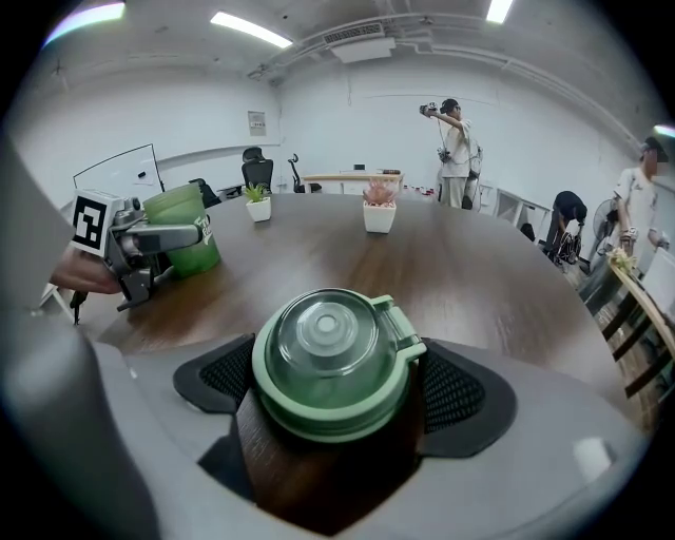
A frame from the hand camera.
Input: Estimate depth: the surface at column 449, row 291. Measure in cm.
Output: around 14.5 cm
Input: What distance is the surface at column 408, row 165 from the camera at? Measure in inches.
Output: around 98.7 in
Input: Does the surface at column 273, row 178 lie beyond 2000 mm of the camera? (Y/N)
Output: Y
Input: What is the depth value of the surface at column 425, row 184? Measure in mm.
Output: around 2545 mm
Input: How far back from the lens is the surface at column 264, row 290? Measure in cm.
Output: around 16.1 cm
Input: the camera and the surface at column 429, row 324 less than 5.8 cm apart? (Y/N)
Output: N
